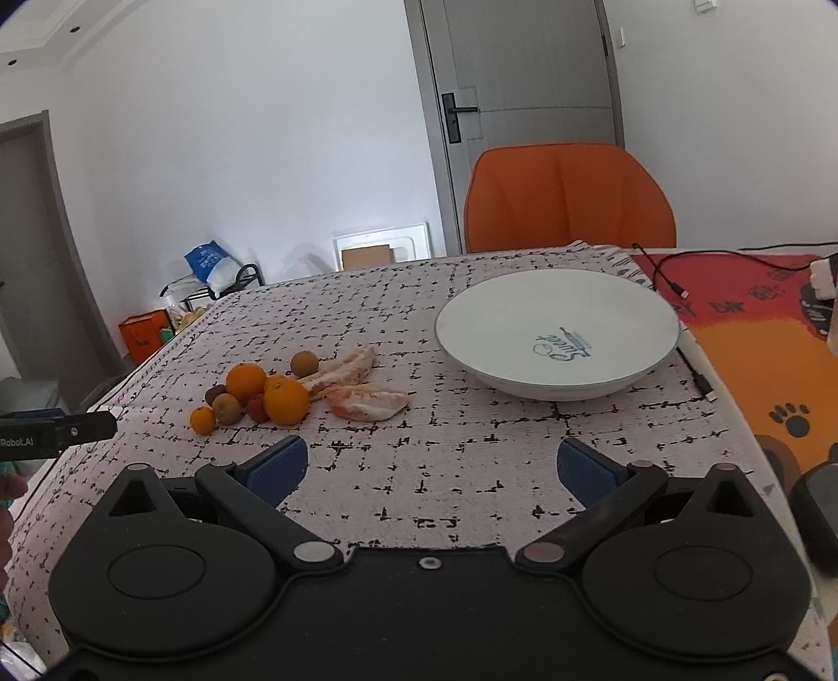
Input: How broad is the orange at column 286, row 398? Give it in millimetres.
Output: 36 mm.
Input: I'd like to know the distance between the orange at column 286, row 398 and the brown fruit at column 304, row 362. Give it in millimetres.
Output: 70 mm.
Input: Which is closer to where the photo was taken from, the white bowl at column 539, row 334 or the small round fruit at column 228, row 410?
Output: The small round fruit.
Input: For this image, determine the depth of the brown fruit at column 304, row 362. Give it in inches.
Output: 13.9 in.
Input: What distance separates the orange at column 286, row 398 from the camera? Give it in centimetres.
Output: 28.9 cm.
